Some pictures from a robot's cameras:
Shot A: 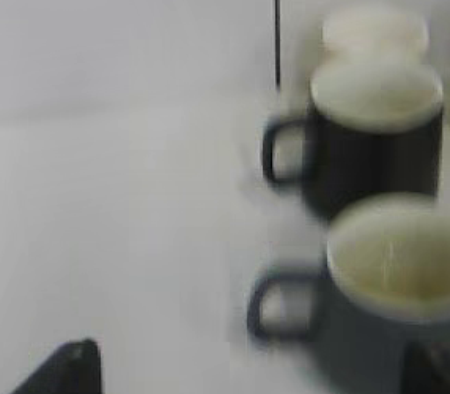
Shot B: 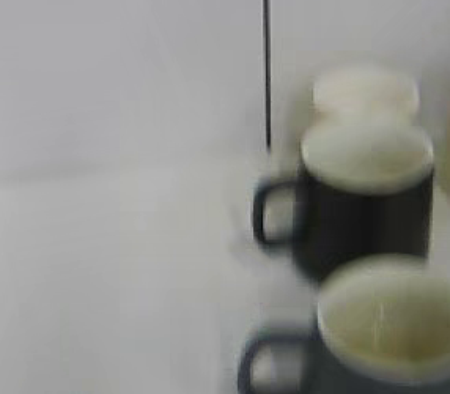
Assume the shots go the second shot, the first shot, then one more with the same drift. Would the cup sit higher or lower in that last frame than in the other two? higher
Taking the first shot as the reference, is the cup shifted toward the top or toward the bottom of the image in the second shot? toward the bottom
